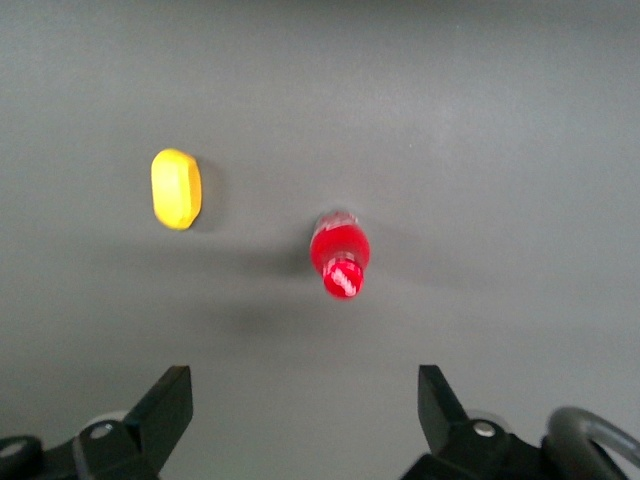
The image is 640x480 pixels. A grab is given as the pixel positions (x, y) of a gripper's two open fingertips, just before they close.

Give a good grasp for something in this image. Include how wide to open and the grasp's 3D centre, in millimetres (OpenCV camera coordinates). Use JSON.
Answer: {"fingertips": [[173, 145], [186, 231]], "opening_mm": 90, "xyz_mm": [-152, -54, 406]}

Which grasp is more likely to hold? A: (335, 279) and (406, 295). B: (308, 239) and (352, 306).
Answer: B

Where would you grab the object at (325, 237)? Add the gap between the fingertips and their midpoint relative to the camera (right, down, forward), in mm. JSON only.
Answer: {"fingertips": [[305, 270], [375, 250]], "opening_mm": 53, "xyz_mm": [11, 15, 279]}

